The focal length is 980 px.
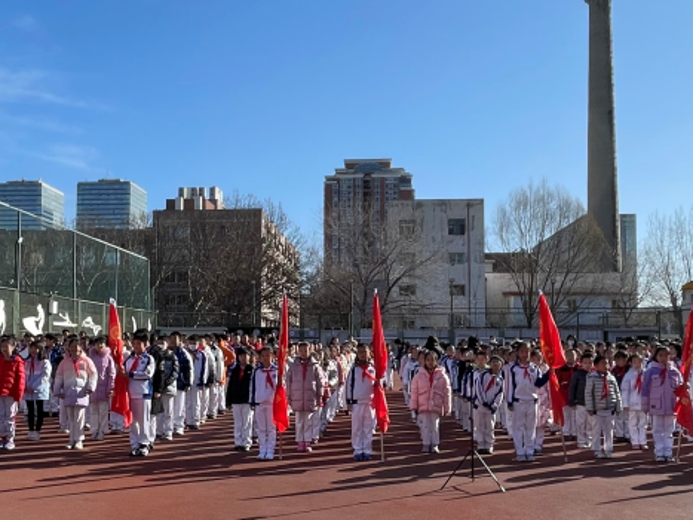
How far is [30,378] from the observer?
18235mm

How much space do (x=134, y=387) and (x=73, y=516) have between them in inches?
203

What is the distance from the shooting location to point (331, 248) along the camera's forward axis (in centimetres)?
5806

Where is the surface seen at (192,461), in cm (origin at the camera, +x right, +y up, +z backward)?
(-220, -291, -1444)

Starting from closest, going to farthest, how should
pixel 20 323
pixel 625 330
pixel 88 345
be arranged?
pixel 88 345 < pixel 20 323 < pixel 625 330

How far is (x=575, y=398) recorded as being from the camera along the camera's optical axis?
14767mm

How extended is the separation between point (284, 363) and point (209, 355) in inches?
271

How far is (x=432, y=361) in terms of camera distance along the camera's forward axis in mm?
14242

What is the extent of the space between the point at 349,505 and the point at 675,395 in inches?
230

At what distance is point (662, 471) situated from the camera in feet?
41.3

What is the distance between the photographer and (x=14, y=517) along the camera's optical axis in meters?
10.1

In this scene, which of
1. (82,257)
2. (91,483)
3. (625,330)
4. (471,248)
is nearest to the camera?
(91,483)

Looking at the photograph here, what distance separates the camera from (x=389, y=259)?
54.1 m

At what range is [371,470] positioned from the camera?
13168 mm

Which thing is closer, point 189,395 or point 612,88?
point 189,395

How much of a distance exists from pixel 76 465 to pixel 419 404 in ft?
16.0

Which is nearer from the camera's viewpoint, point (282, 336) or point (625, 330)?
point (282, 336)

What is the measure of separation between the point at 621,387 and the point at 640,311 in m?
30.8

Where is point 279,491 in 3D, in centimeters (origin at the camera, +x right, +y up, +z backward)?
(-75, -267, -1145)

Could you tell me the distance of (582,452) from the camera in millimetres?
15031

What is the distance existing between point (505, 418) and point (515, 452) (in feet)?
4.40

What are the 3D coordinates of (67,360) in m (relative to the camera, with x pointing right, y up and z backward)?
(-4.37, -1.59, -16.03)

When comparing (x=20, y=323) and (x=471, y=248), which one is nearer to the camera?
(x=20, y=323)
